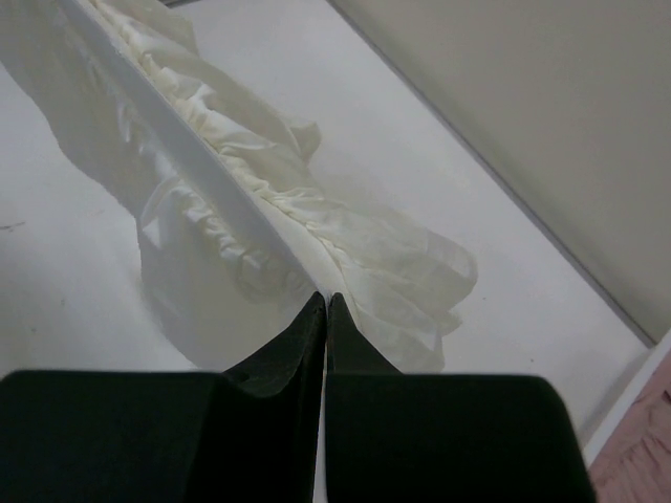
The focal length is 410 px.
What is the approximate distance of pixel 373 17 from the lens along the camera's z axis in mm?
724

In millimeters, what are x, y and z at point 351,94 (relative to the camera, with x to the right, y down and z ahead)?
(12, -259, 690)

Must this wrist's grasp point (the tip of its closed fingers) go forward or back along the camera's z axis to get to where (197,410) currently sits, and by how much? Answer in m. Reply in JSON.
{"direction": "back", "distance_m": 0.117}

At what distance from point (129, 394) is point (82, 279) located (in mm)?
540

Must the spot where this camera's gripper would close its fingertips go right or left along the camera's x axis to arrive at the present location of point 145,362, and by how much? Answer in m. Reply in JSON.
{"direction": "left", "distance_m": 0.220}

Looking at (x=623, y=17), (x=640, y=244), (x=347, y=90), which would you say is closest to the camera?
(x=623, y=17)

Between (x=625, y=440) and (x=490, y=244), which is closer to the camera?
(x=625, y=440)

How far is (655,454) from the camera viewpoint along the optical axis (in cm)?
46.8

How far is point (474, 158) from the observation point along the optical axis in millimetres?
687

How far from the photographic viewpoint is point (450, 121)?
71.2cm

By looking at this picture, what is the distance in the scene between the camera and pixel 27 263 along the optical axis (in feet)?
1.572

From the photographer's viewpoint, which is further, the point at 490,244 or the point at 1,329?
the point at 490,244

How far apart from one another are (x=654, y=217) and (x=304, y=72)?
0.557m

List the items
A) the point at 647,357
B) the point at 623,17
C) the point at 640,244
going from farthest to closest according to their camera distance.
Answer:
the point at 640,244 > the point at 647,357 > the point at 623,17

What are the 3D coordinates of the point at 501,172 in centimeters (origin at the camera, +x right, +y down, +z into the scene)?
(26.1, -12.7, 68.2)

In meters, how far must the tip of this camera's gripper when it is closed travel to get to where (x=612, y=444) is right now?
0.466

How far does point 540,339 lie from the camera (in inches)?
22.62

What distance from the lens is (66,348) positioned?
451 millimetres

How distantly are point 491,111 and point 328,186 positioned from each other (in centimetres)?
27.9

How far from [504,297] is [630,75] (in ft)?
1.014

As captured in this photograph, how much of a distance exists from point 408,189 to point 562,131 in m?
0.224

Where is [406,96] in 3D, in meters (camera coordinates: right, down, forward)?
(0.107, -0.264, 0.715)

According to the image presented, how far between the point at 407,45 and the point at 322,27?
6.47 inches

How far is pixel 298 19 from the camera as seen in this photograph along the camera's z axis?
2.432 ft

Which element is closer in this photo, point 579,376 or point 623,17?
point 623,17

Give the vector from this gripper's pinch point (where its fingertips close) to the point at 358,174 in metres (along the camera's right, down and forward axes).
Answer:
(0.026, -0.132, 0.477)

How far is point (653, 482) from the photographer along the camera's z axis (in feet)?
1.478
